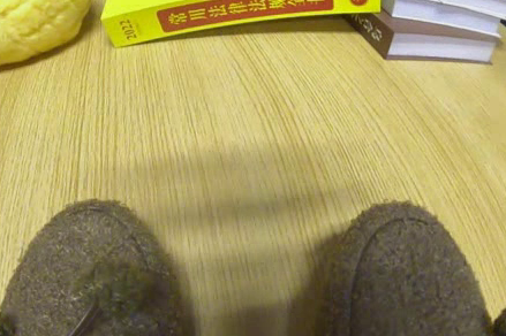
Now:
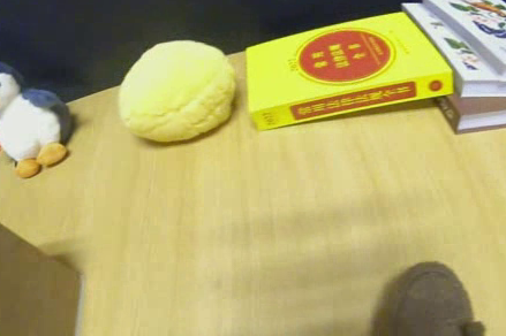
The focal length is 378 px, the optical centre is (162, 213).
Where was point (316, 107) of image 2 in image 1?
[193, 14]
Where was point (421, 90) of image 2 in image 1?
[339, 1]
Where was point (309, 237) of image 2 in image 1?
[173, 176]
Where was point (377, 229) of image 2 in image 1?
[285, 164]
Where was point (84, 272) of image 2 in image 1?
out of view
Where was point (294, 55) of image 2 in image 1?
out of view
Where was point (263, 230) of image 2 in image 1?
[100, 167]
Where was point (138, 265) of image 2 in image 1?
out of view
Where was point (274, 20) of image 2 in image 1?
out of view
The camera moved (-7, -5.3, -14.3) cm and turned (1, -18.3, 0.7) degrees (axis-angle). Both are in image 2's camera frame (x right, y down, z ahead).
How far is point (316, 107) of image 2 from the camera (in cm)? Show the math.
Same point in image 1: (193, 14)
Lens distortion: too large to triangulate
Depth ~ 41.9 cm
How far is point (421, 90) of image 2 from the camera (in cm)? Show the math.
Same point in image 1: (339, 1)
Lens distortion: too large to triangulate
Depth ~ 35.3 cm
